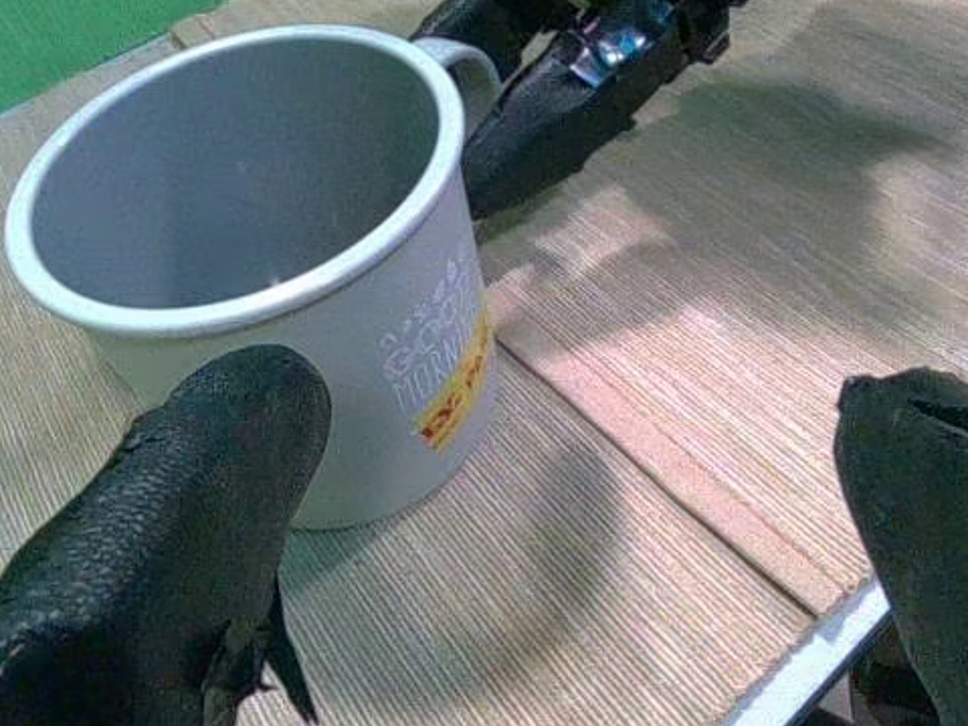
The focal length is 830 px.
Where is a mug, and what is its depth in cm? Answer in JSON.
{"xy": [257, 191], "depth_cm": 18.6}
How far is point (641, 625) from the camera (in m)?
0.176
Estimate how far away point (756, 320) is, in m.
0.220
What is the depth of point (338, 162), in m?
0.182
